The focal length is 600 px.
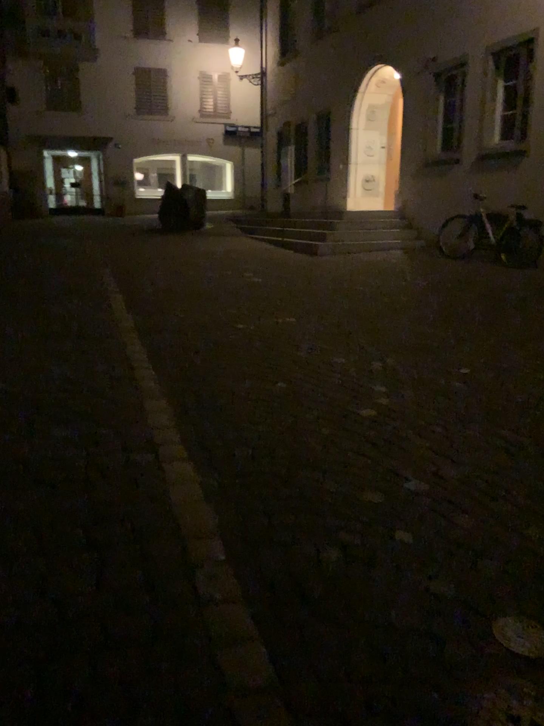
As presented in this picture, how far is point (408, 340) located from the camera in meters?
4.98

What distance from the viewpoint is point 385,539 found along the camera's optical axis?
2318 millimetres

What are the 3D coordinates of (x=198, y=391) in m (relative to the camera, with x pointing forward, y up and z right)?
(3.86, -0.23, -0.46)

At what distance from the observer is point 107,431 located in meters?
3.18

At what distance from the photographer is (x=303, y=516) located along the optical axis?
97.0 inches

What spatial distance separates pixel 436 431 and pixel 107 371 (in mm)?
2207

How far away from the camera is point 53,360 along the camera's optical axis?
14.1 feet

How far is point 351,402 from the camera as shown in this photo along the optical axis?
3.66 metres

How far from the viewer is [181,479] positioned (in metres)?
2.71

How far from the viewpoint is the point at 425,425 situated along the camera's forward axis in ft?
11.0

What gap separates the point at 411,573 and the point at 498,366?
8.64ft

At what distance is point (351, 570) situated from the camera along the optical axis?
6.98ft

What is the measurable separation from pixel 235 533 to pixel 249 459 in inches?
24.6

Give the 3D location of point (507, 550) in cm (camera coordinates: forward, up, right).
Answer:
(224, -72, 88)

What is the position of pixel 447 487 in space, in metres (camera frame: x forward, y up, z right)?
(2.69, -0.59, 0.79)
